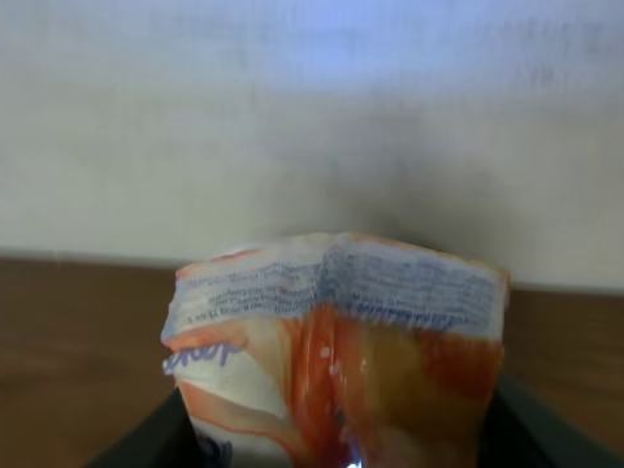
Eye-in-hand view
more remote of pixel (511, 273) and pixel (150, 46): pixel (511, 273)
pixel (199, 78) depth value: 157 millimetres
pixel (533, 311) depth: 223 millimetres
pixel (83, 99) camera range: 172 millimetres
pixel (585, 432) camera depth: 184 millimetres
